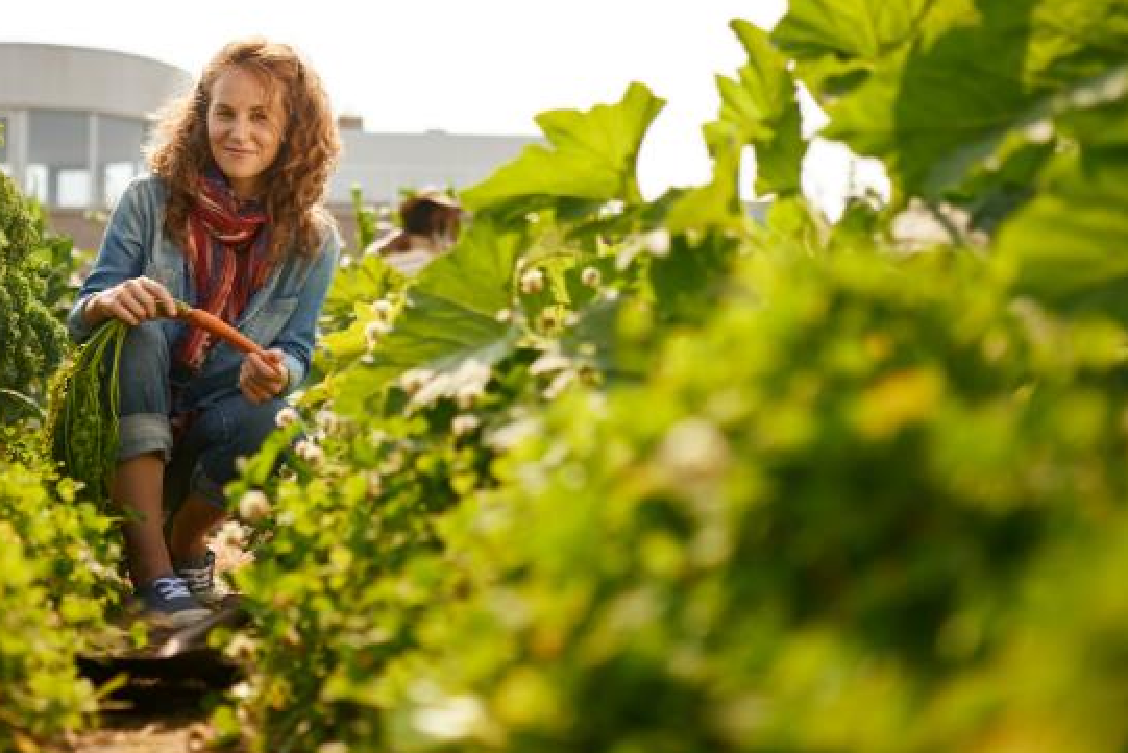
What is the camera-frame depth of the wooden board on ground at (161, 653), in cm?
261.5
